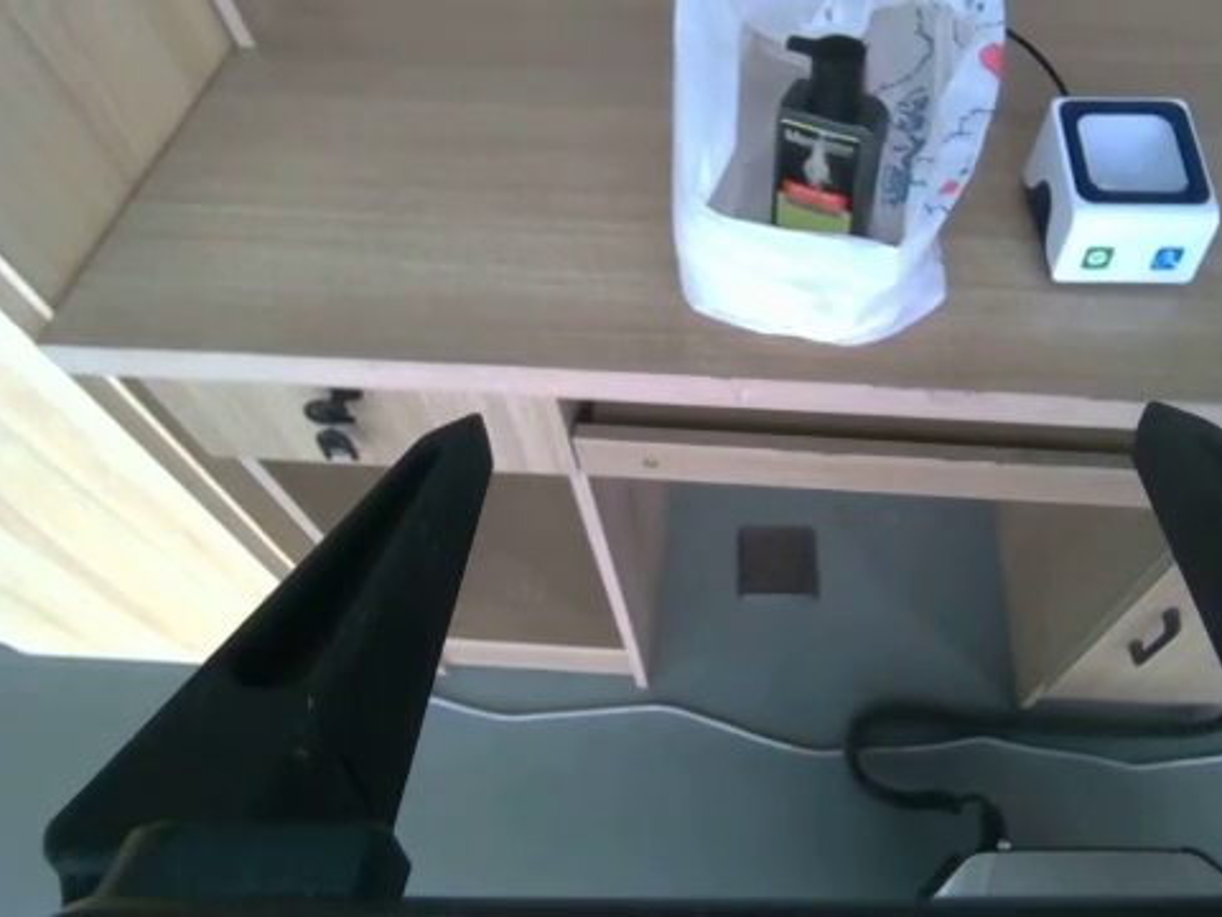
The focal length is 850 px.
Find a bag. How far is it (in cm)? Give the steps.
Location: (821, 243)
Edges: (673, 173), (971, 173)
Size in pixels = 971 - 673 = 298 px
Actual size ≈ 17.3 cm
Distance from the camera = focal length * actual size / size in pixels = 850 * 17.3 / 298 = 49.3 cm
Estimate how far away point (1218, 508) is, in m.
0.108
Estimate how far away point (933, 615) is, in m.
1.209
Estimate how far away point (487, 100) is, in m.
0.670
